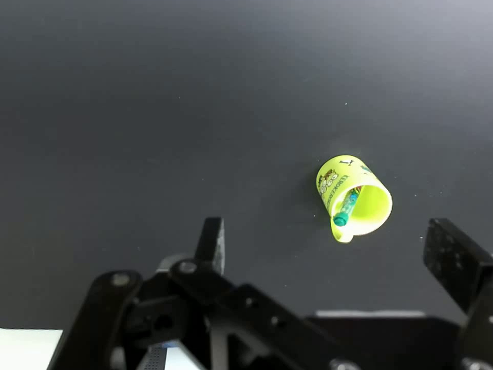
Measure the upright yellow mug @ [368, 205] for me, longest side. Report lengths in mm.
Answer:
around 124mm
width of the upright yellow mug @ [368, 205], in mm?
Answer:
around 81mm
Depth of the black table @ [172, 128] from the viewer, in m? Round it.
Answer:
around 0.54m
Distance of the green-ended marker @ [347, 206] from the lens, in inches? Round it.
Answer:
around 21in
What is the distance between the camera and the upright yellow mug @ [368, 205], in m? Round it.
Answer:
around 0.56m
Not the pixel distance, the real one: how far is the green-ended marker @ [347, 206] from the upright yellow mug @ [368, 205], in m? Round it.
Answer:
around 0.06m
